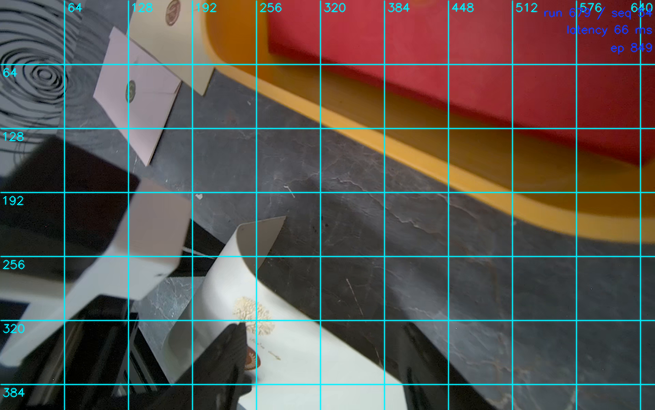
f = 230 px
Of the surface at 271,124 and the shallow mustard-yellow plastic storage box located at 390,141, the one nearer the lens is the shallow mustard-yellow plastic storage box located at 390,141.
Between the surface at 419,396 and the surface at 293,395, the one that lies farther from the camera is the surface at 293,395.
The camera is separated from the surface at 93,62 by 391 millimetres.
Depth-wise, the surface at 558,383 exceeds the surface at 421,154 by 29 millimetres.
